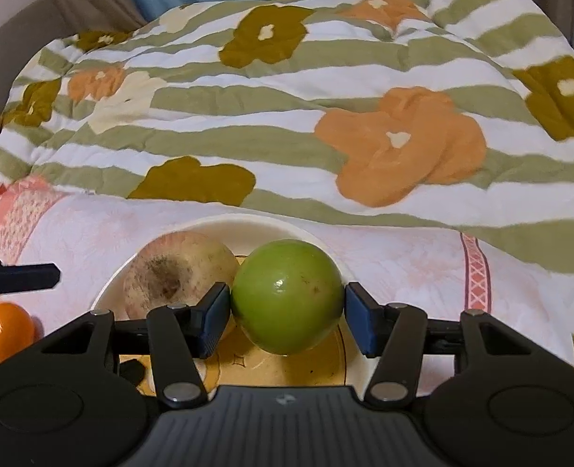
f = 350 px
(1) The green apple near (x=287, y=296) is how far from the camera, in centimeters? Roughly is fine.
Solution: 13 cm
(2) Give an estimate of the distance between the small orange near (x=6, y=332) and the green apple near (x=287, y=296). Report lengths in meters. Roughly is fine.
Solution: 0.27 m
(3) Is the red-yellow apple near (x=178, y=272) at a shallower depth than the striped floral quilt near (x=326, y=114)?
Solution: yes
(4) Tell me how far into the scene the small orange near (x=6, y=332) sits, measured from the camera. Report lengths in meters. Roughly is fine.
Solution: 0.22 m
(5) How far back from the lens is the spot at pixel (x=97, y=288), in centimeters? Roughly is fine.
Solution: 28 cm
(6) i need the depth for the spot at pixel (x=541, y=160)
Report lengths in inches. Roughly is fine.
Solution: 16 in
